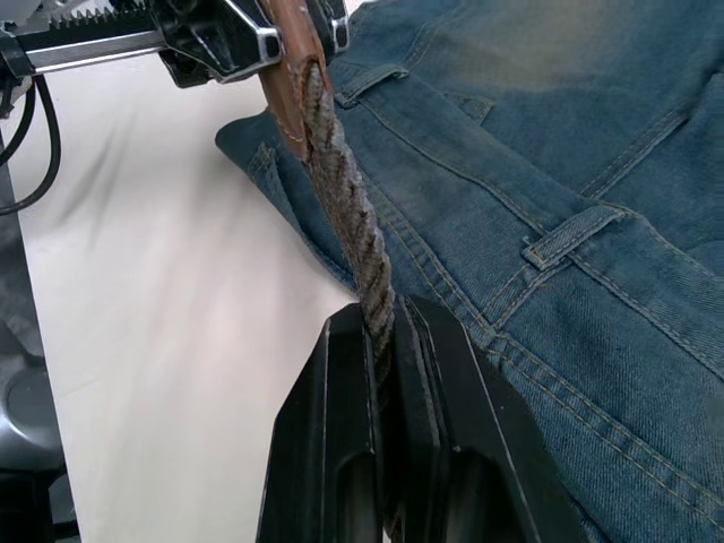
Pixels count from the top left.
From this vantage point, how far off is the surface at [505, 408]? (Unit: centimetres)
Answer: about 6.2 centimetres
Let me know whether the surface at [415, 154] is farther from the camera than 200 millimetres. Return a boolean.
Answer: true
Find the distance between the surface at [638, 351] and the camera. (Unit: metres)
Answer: about 0.189 metres
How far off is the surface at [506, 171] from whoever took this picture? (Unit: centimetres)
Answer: about 25.2 centimetres
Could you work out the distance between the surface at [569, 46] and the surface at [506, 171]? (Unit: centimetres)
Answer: about 14.0 centimetres
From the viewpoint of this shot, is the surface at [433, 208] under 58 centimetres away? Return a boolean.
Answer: true
